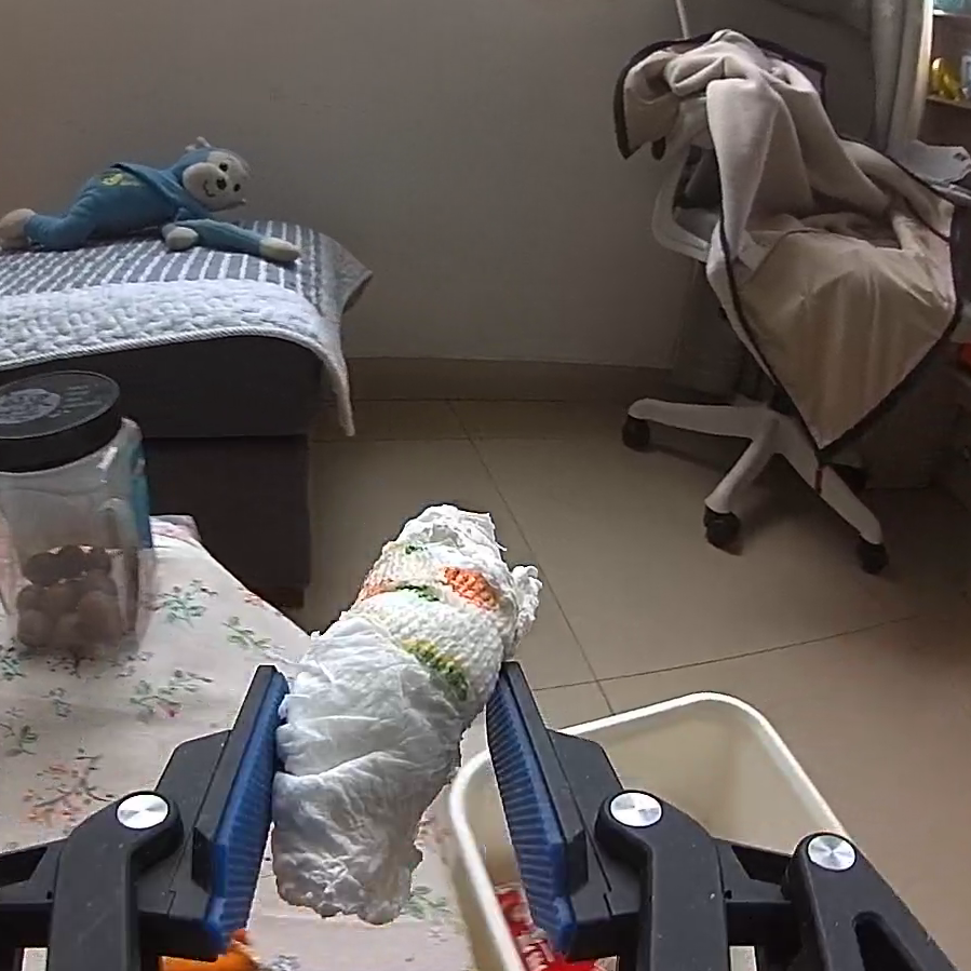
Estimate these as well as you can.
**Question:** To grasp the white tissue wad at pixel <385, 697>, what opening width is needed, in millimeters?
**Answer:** 29

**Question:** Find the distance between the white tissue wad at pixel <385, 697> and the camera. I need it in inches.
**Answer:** 3.9

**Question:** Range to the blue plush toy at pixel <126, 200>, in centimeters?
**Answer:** 79.3

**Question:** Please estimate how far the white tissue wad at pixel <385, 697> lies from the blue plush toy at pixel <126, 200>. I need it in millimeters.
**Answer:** 911

